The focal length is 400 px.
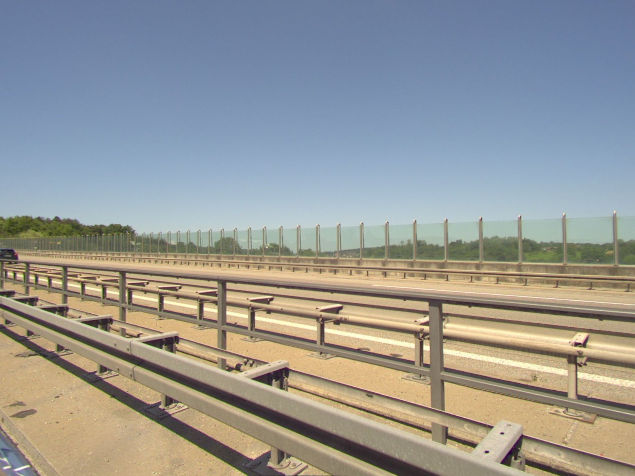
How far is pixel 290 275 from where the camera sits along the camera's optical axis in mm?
29199

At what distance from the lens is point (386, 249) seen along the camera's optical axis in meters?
26.3

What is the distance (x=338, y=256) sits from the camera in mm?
28771

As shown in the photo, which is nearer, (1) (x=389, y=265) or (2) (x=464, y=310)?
(2) (x=464, y=310)

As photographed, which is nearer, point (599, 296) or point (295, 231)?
point (599, 296)

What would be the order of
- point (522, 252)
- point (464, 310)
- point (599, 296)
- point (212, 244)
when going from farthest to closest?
point (212, 244)
point (522, 252)
point (599, 296)
point (464, 310)

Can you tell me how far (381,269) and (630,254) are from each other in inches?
478

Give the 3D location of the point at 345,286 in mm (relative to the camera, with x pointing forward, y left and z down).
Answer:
(18989, -1327, 2266)

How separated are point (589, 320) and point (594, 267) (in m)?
11.9

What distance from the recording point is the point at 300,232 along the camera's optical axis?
3169 cm

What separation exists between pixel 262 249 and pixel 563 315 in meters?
26.0

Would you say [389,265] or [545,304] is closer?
[545,304]

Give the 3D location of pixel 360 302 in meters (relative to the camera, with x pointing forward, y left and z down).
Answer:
(12.49, -1.33, 1.96)

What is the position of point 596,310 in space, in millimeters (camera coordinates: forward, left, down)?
(11402, -7824, 1984)

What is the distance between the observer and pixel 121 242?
52111 mm

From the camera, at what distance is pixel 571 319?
9.53 m

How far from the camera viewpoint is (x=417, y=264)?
24773mm

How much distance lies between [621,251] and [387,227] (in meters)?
12.1

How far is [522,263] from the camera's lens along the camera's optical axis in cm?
2111

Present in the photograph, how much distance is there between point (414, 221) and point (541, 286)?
25.8 ft

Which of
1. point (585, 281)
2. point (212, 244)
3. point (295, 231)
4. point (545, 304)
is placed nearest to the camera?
point (545, 304)

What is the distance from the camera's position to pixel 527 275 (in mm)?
19844

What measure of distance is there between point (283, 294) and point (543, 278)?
42.6 feet
